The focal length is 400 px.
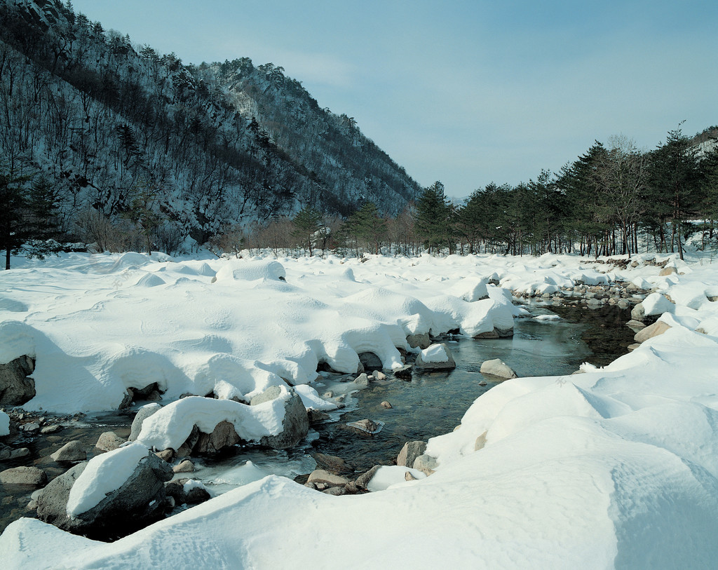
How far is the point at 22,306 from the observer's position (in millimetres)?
11047

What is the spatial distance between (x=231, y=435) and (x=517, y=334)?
1238cm

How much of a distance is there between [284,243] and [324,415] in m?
59.5

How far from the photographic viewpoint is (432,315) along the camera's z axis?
1538 cm

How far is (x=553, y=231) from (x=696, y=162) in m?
16.0

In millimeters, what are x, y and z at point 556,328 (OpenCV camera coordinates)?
(8299, 1828, 16609)

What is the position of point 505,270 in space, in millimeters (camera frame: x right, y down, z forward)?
(12457, -1189, 33500)

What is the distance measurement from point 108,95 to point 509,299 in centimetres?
8644

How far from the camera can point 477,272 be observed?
3067cm

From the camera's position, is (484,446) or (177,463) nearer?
(484,446)

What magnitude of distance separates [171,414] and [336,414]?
10.8 feet

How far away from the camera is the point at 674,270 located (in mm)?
26844

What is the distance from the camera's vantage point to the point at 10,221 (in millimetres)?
24984

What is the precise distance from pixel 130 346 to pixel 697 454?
956cm

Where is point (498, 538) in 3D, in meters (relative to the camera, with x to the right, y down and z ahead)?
(0.73, 1.33, 2.08)

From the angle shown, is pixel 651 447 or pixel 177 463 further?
pixel 177 463

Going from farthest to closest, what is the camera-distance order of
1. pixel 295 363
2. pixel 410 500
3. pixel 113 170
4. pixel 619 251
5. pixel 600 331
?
pixel 113 170, pixel 619 251, pixel 600 331, pixel 295 363, pixel 410 500

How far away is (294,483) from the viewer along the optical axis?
11.7 ft

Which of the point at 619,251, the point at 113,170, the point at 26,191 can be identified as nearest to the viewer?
the point at 26,191

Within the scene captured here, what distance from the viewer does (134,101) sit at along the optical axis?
261ft

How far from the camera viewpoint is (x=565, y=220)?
140 ft

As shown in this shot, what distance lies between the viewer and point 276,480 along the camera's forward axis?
141 inches
